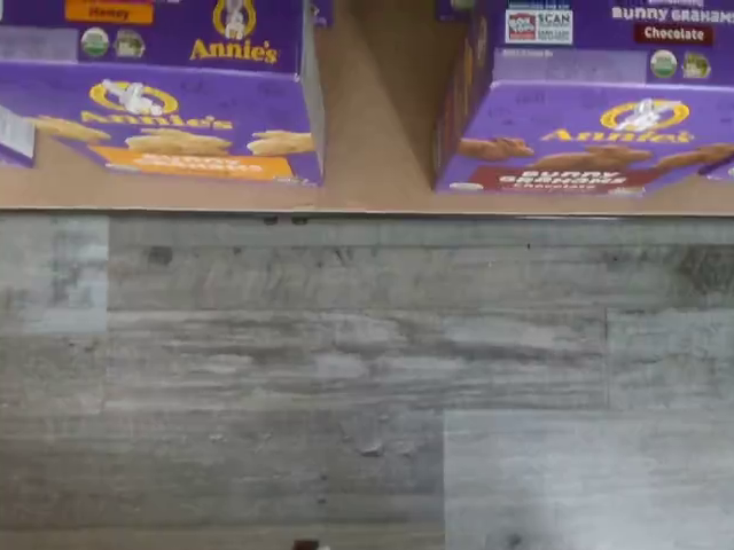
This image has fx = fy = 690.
1. Depth reading at the surface at (539, 44), in cm? Leave out the unit.
25.6
2. How far off is the surface at (587, 402) from whoever took this picture, in cm? Leave out the unit.
51.8
3. Between the surface at (678, 355) and the surface at (539, 44), how far is it, in cm? Leave out the unit.
34.4
4. the depth at the surface at (678, 355), in cm? Leave out the unit.
52.2
5. For the log: distance between the surface at (671, 175) and the surface at (645, 501), in cm? Leave out the unit.
25.6
6. So which is further, the surface at (671, 175) or the surface at (161, 442)?
surface at (161, 442)
7. Which of these two is further from the camera: the surface at (45, 173), the surface at (645, 501)?
surface at (645, 501)
